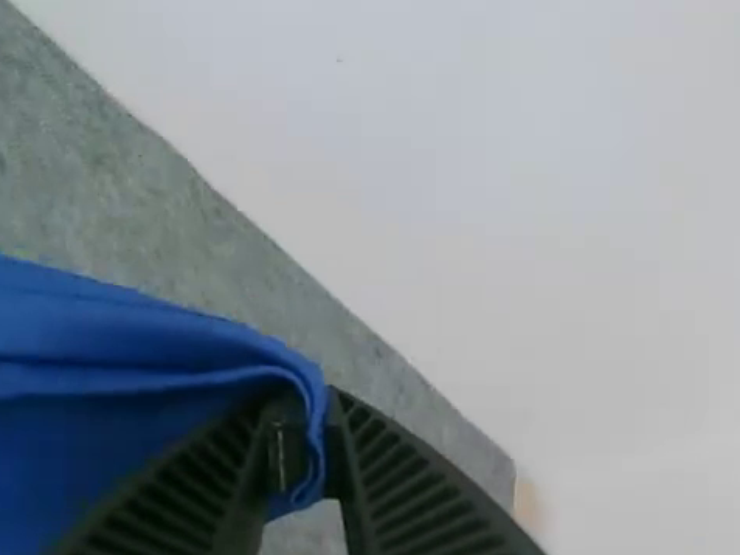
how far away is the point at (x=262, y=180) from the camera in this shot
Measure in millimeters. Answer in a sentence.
It's 473 millimetres away.
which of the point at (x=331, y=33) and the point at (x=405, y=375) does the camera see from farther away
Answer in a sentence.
The point at (x=405, y=375) is the more distant one.
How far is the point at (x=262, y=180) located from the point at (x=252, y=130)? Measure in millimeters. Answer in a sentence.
My estimate is 38 millimetres.
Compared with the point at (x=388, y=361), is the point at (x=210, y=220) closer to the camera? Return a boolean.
true
